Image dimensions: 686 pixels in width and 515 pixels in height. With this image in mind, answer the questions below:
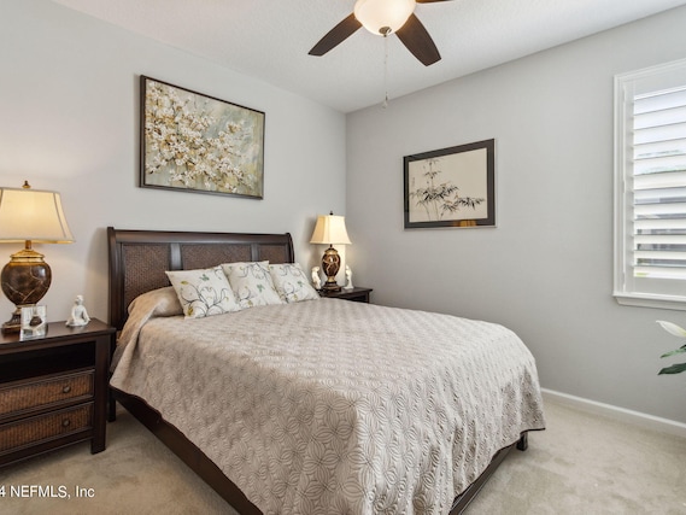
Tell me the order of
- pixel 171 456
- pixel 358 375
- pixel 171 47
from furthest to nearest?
pixel 171 47 > pixel 171 456 > pixel 358 375

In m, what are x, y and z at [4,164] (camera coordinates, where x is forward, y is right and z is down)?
(2.25, -2.04, -0.56)

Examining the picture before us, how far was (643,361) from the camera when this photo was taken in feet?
8.01

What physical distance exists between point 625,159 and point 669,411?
1.66m

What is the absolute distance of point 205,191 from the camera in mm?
3096

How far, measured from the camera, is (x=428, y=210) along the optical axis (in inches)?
139

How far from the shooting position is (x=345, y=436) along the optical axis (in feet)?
3.66

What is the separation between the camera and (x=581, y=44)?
2.64 meters

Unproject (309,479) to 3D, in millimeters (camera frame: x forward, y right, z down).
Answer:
(1138, -103, 681)

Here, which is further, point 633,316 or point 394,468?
point 633,316

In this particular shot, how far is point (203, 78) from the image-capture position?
10.1 ft

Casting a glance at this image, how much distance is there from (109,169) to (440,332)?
2497 millimetres

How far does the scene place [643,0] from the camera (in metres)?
2.22

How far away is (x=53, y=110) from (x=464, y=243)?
3.19m

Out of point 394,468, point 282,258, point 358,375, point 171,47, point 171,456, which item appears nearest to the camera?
point 394,468

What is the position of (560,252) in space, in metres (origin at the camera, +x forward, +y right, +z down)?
(2.76, 1.63, -0.04)

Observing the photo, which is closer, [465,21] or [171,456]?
[171,456]

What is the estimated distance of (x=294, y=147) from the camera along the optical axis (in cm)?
379

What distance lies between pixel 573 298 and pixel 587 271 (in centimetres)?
22

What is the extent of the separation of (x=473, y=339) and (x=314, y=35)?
7.65 ft

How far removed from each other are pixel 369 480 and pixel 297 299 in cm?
211

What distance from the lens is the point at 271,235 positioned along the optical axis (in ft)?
11.7
